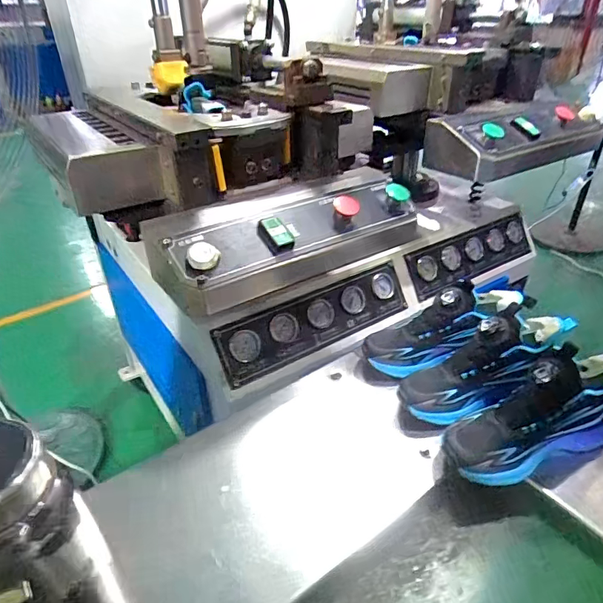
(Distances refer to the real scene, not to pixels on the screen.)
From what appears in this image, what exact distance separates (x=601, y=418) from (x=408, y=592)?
0.304 m

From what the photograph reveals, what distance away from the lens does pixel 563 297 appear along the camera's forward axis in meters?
2.053

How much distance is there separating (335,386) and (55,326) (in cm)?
158.5

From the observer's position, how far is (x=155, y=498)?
1.655ft

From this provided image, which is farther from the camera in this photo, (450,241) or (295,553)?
(450,241)

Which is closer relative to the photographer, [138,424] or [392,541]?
[392,541]

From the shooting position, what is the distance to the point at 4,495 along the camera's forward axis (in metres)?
0.267

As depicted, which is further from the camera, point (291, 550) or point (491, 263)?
point (491, 263)

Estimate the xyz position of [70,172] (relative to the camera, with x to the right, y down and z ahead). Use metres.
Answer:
(-0.316, -0.176, 0.616)

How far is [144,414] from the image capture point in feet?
5.060

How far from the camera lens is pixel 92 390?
1.762m

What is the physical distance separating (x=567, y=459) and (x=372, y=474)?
9.47 inches

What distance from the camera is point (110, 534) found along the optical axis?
464 millimetres

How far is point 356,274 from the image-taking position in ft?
2.935

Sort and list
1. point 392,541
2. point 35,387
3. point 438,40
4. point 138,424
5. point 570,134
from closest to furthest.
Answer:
1. point 392,541
2. point 570,134
3. point 438,40
4. point 138,424
5. point 35,387

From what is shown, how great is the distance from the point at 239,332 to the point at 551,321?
1.547 feet

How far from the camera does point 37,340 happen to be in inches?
70.17

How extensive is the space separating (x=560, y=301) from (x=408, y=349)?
1726 mm

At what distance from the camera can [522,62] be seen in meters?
0.948

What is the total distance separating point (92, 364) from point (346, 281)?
1360 mm

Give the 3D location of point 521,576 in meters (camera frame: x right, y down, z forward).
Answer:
(0.225, 0.281, 0.461)

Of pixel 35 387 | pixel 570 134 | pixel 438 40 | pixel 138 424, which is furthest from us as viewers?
pixel 35 387

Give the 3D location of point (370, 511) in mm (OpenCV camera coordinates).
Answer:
(79, 241, 516)
